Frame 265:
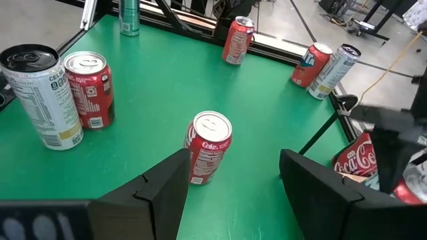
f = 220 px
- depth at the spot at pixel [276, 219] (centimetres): 36.5
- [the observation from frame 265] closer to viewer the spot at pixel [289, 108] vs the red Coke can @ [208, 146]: red Coke can @ [208, 146]
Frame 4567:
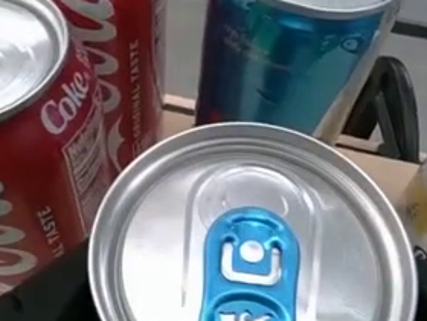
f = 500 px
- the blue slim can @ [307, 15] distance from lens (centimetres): 12.0
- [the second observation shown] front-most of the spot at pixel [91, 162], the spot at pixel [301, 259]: spot at pixel [301, 259]
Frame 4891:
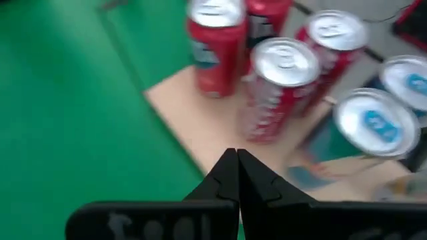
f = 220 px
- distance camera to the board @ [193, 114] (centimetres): 29.3
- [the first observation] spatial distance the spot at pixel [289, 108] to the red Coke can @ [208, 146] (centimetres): 37.1
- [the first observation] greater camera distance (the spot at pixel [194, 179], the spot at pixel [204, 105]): spot at pixel [204, 105]
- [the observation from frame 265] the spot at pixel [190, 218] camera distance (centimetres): 33.0
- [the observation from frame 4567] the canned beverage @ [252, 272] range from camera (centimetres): 7.9
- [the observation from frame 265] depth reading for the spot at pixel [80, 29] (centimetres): 56.5
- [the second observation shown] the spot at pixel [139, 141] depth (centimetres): 21.3
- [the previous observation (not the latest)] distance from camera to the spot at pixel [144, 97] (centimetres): 19.4
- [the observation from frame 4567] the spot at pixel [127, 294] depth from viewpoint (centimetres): 7.7
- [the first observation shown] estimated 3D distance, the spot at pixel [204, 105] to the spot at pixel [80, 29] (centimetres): 39.6
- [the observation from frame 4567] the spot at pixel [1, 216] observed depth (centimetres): 12.0
